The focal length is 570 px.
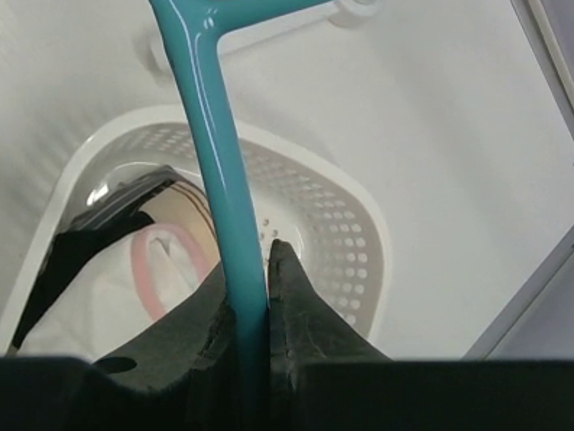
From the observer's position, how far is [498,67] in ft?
1.886

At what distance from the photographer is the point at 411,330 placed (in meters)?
0.546

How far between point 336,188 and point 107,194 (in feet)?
0.520

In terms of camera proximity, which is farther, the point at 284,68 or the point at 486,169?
the point at 486,169

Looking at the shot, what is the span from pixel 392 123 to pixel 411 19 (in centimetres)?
9.9

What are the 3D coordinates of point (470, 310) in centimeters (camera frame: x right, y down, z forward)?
(18.4, 9.5, 58.1)

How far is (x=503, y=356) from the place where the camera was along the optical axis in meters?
0.619

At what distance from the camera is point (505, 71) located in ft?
1.902

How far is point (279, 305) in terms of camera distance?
0.326ft

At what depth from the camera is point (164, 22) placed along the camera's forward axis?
8.1 centimetres

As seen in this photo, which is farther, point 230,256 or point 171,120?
point 171,120

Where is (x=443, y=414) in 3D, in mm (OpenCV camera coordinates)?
(9, 11, 33)

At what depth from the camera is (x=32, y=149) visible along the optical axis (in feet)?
1.233

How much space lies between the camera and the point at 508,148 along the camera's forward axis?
1.932 ft

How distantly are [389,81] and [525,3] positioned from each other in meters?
0.202

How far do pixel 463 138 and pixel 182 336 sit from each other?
51.7 cm

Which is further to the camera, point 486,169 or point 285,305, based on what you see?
point 486,169

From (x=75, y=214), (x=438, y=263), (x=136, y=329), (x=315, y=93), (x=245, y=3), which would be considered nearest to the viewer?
(x=245, y=3)

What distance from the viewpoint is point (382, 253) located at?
0.414 m

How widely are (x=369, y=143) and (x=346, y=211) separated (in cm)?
11.1

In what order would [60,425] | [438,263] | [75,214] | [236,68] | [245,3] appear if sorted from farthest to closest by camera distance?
[438,263] → [236,68] → [75,214] → [245,3] → [60,425]

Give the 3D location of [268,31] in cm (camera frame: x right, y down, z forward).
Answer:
(-1.4, -14.2, 43.1)

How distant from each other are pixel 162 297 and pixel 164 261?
20 mm
